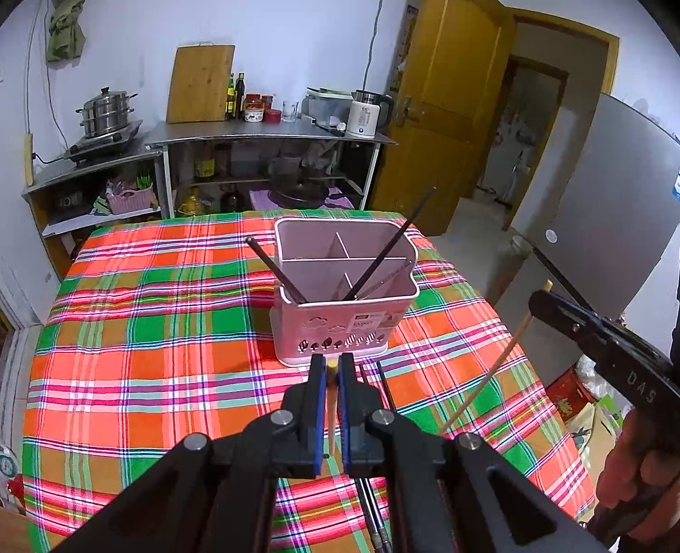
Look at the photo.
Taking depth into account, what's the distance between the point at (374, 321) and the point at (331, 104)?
roughly 53.0in
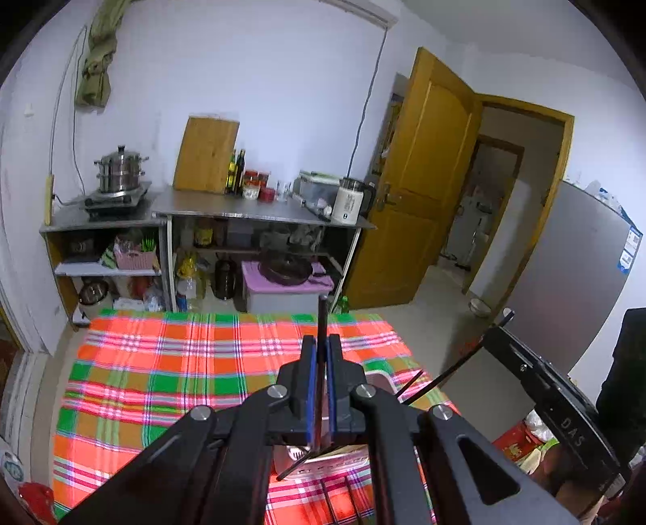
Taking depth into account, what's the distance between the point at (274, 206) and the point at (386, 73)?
roughly 49.7in
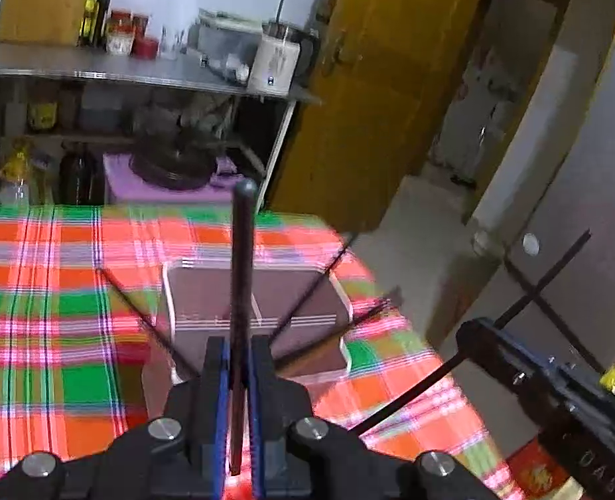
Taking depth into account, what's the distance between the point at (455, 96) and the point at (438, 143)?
roughly 18.4in
